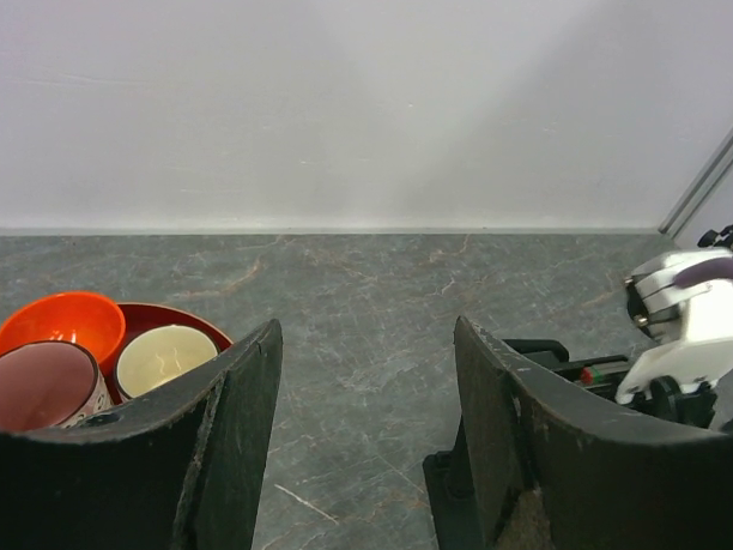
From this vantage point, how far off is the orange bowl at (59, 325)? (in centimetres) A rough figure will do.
Close to 49 centimeters.
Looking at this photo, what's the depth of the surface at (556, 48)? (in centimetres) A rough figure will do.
The depth is 62 centimeters.
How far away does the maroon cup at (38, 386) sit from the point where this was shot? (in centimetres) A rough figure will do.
Looks like 35 centimeters.
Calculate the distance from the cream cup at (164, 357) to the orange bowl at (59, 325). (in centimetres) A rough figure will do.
That's roughly 15 centimeters.
